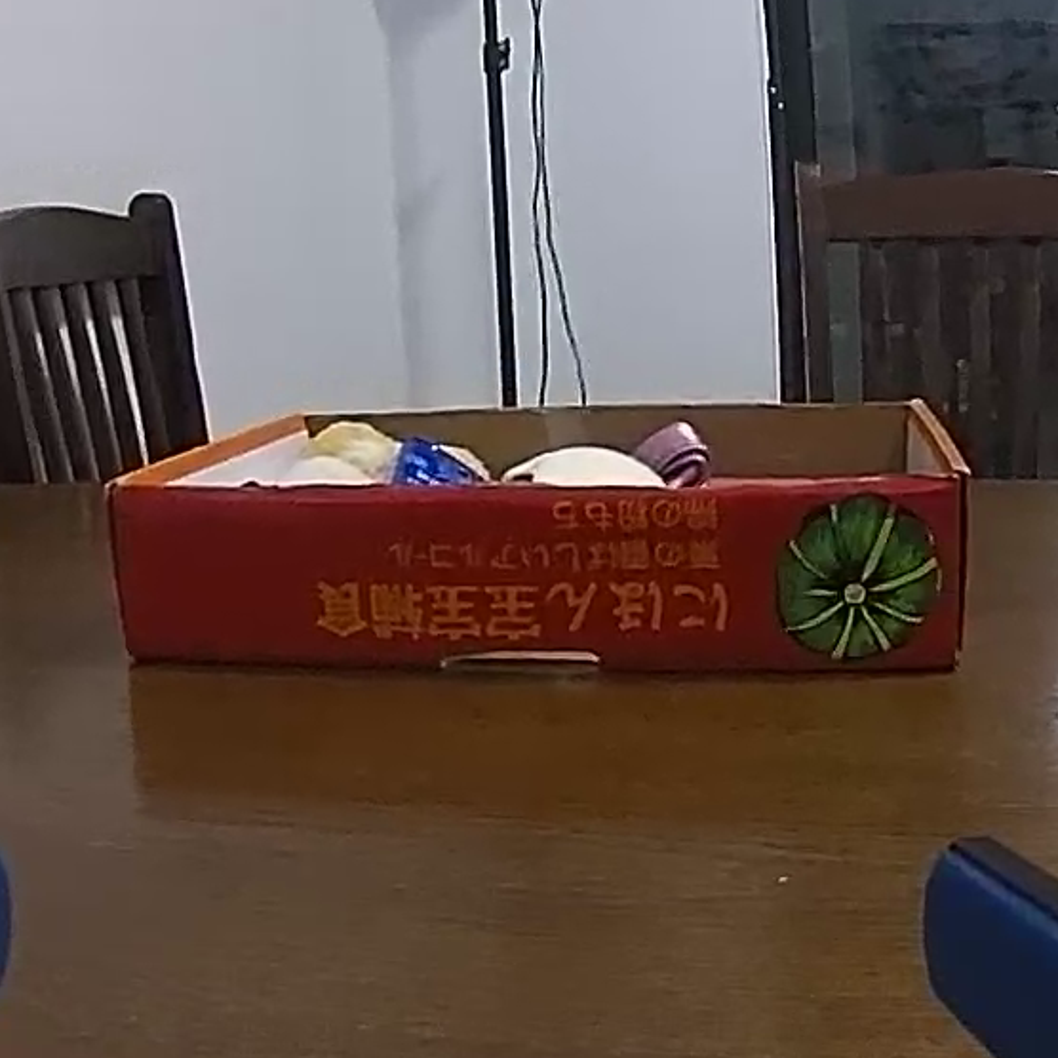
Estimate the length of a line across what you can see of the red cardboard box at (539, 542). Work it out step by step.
Actual size: about 32.2 cm
Edges: (113, 549), (964, 536)
Size in the image = sqrt((964 - 113)^2 + (549 - 536)^2) = 851 px
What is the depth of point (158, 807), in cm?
41.0
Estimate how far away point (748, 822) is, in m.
0.37
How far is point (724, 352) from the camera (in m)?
2.17
